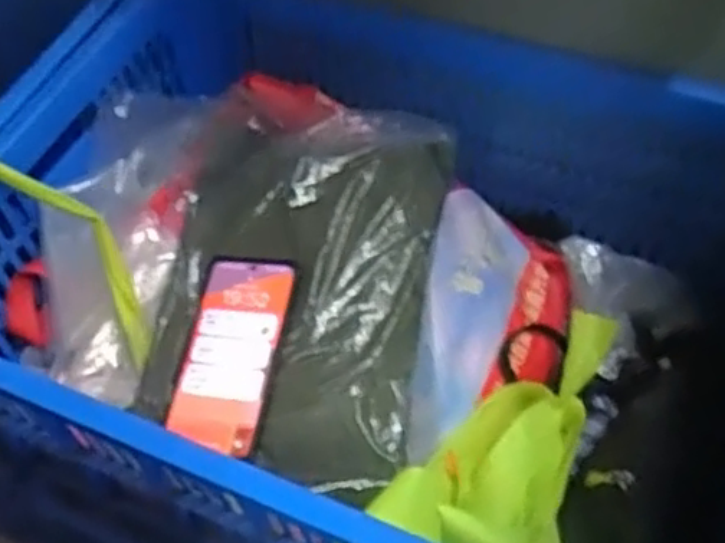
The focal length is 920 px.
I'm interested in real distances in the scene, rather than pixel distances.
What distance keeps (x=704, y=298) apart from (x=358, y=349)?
0.314 m

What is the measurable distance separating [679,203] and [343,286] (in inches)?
11.48

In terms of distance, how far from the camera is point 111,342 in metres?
0.774

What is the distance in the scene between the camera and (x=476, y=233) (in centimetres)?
78.6

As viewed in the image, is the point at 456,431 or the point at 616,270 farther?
the point at 616,270

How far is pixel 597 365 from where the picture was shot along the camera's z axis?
758mm

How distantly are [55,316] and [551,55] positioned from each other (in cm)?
44.5

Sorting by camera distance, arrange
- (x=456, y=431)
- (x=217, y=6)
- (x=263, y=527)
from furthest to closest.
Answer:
(x=217, y=6) → (x=456, y=431) → (x=263, y=527)

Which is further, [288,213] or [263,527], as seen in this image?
[288,213]

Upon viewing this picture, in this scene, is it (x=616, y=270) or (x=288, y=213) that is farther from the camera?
(x=616, y=270)

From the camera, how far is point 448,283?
0.758m

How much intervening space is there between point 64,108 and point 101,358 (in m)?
0.205

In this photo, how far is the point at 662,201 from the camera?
30.29 inches

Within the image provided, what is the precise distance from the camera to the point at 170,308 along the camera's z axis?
75.5cm

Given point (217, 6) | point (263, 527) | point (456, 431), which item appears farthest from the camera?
point (217, 6)

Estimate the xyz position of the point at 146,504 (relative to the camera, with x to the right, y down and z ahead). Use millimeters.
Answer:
(-167, 181, 715)

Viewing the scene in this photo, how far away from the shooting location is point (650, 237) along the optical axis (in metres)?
0.801

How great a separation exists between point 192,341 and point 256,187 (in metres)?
0.137

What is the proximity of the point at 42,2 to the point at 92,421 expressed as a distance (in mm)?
541

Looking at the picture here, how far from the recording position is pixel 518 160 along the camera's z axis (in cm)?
80.3

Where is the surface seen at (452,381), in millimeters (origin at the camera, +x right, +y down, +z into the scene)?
(70, 86, 720)

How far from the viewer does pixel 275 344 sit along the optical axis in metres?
0.696

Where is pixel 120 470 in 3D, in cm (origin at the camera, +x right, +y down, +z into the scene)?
(-17.4, 14.3, 66.4)
